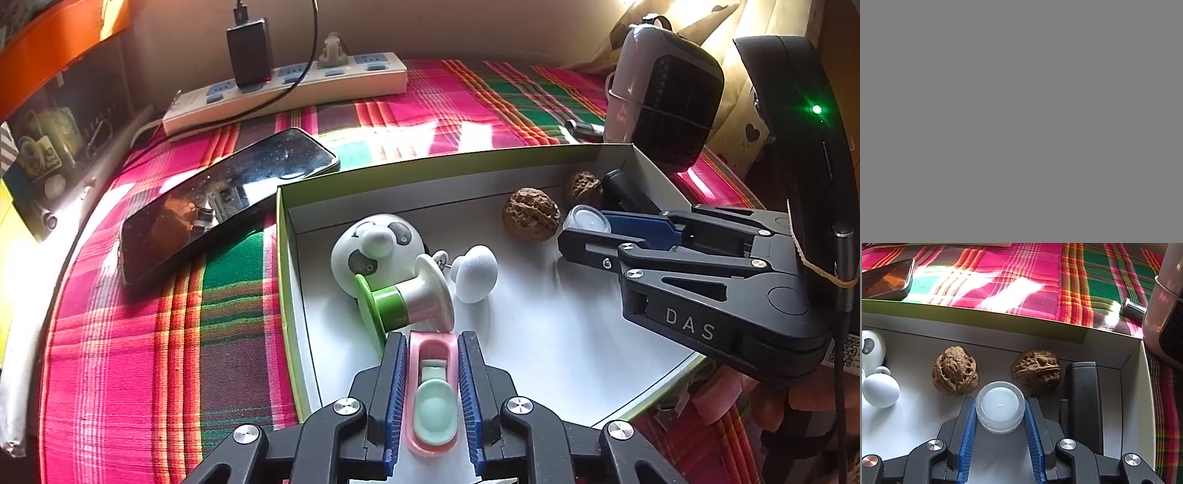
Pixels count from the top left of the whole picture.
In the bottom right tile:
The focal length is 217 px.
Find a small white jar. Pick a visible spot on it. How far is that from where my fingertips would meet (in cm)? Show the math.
Where the fingertips would meet: at (1000, 408), depth ≈ 12.9 cm
Small white jar: at (1000, 407), depth ≈ 11.2 cm
Forward = object depth - fingertip depth = 11.2 - 12.9 = -1.7 cm
Right of the fingertips ≈ 0.0 cm
Down from the fingertips ≈ -0.6 cm
Distance = √(forward² + right² + down²) = √((-1.7)² + 0.0² + (-0.6)²) = 1.8 cm
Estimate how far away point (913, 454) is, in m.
0.070
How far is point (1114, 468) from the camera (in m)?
0.064
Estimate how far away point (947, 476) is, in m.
0.065
